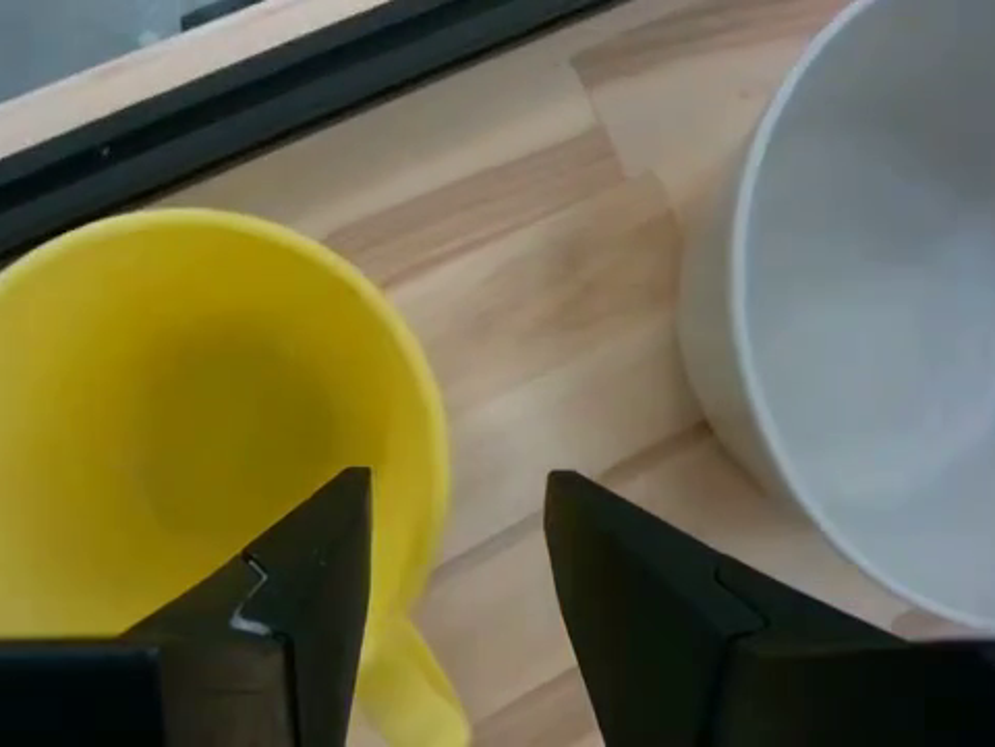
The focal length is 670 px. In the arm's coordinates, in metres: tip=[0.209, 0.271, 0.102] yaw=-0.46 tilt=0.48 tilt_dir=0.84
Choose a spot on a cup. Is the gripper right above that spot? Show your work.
Cup: at (871, 266)
Going straight down, the gripper lands at: (390, 478)
Error right in the image ~ 0.160 m
Error up in the image ~ 0.069 m
Image right, in the arm's axes = (cos(yaw), sin(yaw)) = (cos(-0.46), sin(-0.46)) = (0.896, -0.444)
Image up, in the arm's axes = (-sin(yaw), cos(yaw)) = (0.444, 0.896)
Move = error right * image right + error up * image up = 0.160 * (0.896, -0.444) + 0.069 * (0.444, 0.896) = (0.174, -0.009) m
Goal = tip + move = (0.209, 0.271) + (0.174, -0.009) = (0.383, 0.262) m
Distance to move = sqrt(0.174**2 + (-0.009)**2) = 0.174 m
Lined up (within 0.02 m)? 0.174 >= 0.02, so no
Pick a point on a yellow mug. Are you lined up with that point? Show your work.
Yellow mug: at (110, 501)
Going straight down, the gripper lands at: (390, 478)
Error right in the image ~ -0.075 m
Error up in the image ~ -0.005 m
Image right, in the arm's axes = (cos(yaw), sin(yaw)) = (cos(-0.46), sin(-0.46)) = (0.896, -0.444)
Image up, in the arm's axes = (-sin(yaw), cos(yaw)) = (0.444, 0.896)
Move = error right * image right + error up * image up = -0.075 * (0.896, -0.444) + (-0.005) * (0.444, 0.896) = (-0.069, 0.029) m
Goal = tip + move = (0.209, 0.271) + (-0.069, 0.029) = (0.140, 0.300) m
Distance to move = sqrt((-0.069)**2 + 0.029**2) = 0.075 m
Lined up (within 0.02 m)? 0.075 >= 0.02, so no
